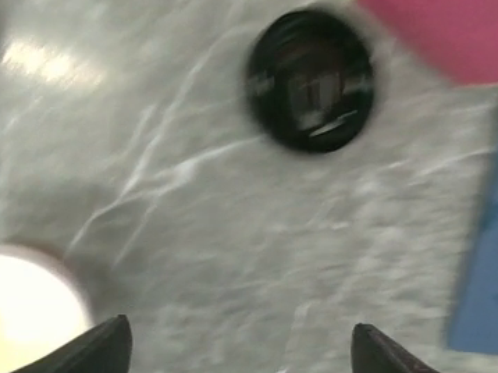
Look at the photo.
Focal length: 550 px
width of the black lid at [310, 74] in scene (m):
0.08
